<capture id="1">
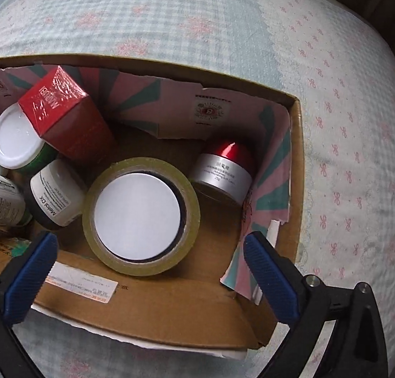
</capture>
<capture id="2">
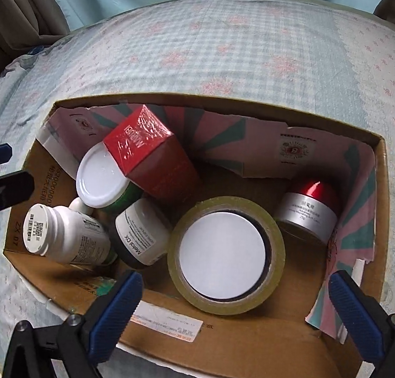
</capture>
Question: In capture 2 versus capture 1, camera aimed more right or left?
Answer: left

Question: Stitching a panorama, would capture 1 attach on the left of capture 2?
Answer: no

